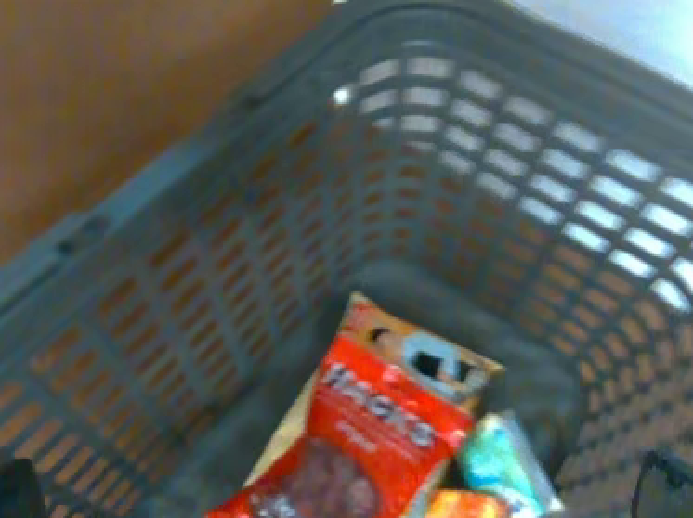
how much left or right till im lined up with the teal packet
I need it in inches.
=> 4.3 in to the right
What distance is the teal packet from the camera at (inches)?
=> around 16.8 in
